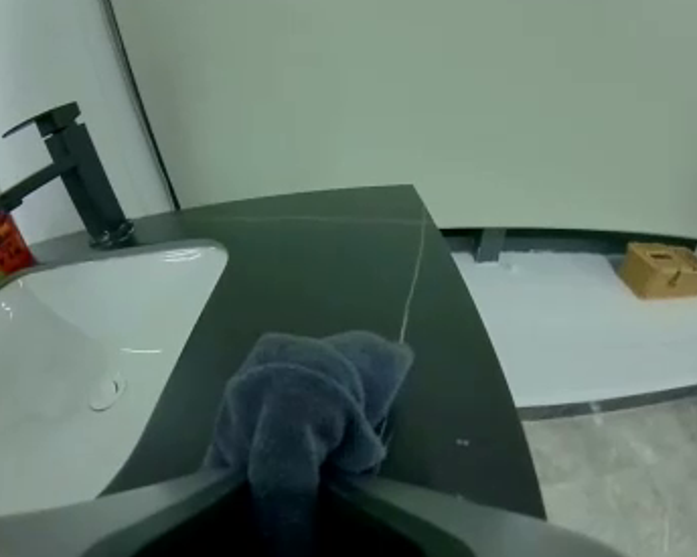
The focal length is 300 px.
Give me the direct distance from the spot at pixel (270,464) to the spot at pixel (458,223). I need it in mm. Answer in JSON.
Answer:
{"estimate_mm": 691}
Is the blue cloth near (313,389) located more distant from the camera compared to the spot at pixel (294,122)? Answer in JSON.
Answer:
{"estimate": false}
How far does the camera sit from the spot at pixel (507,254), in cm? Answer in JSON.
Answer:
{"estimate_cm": 79.6}
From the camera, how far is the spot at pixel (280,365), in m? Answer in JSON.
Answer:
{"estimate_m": 0.095}
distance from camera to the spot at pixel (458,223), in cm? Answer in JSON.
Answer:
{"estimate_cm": 68.8}
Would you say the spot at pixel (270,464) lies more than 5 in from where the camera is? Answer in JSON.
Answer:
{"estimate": false}
